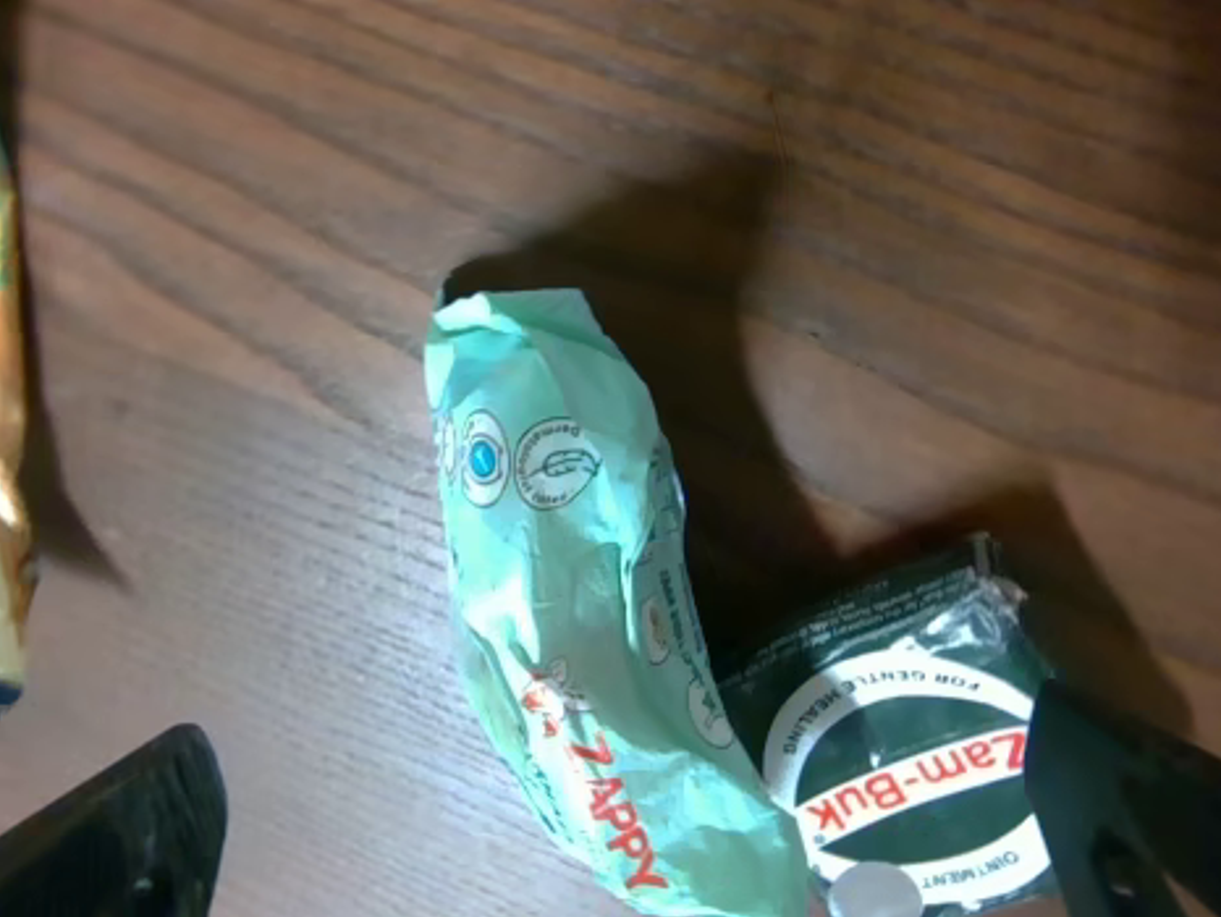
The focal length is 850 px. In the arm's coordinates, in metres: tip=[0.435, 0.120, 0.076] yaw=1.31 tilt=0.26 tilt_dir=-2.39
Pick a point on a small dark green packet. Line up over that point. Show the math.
Small dark green packet: at (881, 700)
Going straight down, the gripper lands at: (661, 598)
Error right in the picture ≈ 0.037 m
Error up in the picture ≈ -0.024 m
Picture right, in the arm's axes = (cos(yaw), sin(yaw)) = (cos(1.31), sin(1.31)) = (0.258, 0.966)
Picture up, in the arm's axes = (-sin(yaw), cos(yaw)) = (-0.966, 0.258)
Move = error right × picture right + error up × picture up = 0.037 × (0.258, 0.966) + (-0.024) × (-0.966, 0.258) = (0.033, 0.030) m
Goal = tip + move = (0.435, 0.120) + (0.033, 0.030) = (0.468, 0.150) m
Distance to move = √(0.033² + 0.030²) = 0.045 m
Already lined up (within 0.02 m)? 0.045 ≥ 0.02, so no
